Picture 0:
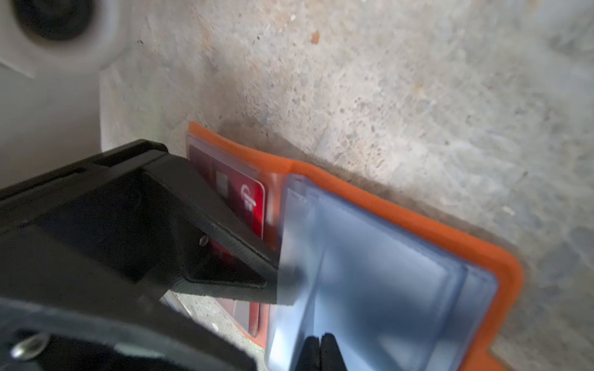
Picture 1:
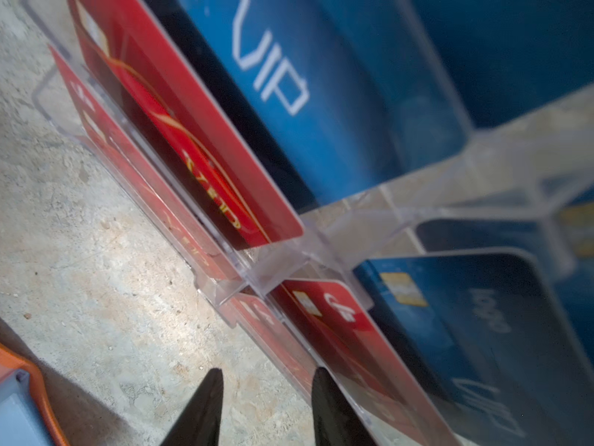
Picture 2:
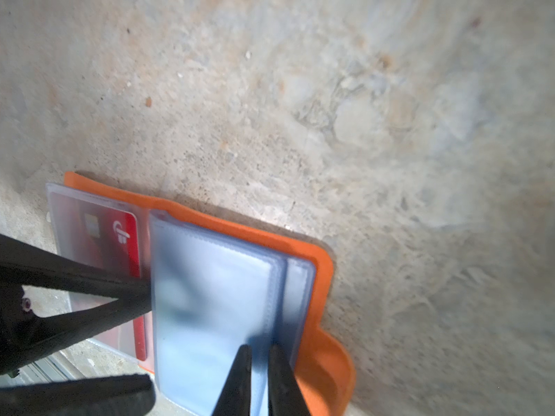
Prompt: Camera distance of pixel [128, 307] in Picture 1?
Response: 4.9 in or so.

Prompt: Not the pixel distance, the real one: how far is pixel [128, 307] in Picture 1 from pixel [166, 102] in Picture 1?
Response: Looks like 4.4 in.

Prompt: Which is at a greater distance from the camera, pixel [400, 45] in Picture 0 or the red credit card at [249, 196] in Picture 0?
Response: It's the red credit card at [249, 196] in Picture 0.

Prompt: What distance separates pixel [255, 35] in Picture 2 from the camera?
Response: Maybe 3.0 in.

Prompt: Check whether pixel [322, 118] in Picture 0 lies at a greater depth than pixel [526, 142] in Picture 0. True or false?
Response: true

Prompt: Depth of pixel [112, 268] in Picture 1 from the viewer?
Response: Roughly 4.7 in from the viewpoint.

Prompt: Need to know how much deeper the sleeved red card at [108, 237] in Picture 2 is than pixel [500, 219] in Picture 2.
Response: Close to 1.7 in.

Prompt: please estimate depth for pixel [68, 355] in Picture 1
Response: 4.8 in or so.

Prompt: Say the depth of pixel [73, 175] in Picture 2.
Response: The depth is 4.7 in.

